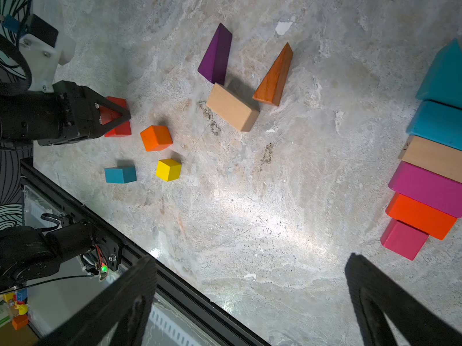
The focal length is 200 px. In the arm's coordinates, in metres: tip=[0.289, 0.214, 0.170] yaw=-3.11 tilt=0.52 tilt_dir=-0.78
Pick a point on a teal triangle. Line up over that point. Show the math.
Teal triangle: at (448, 87)
Spot straight below the gripper: (296, 202)
Offset right in the picture ≈ 0.128 m
Offset up in the picture ≈ 0.112 m
Picture right, in the arm's axes = (cos(yaw), sin(yaw)) = (cos(-3.11), sin(-3.11)) = (-1.000, -0.032)
Picture up, in the arm's axes = (-sin(yaw), cos(yaw)) = (0.032, -1.000)
Move = offset right × picture right + offset up × picture up = 0.128 × (-1.000, -0.032) + 0.112 × (0.032, -1.000) = (-0.124, -0.116) m
Goal = tip + move = (0.289, 0.214) + (-0.124, -0.116) = (0.165, 0.098) m
Length of the move = √((-0.124)² + (-0.116)²) = 0.170 m
Already lined up (within 0.02 m)? 0.170 ≥ 0.02, so no
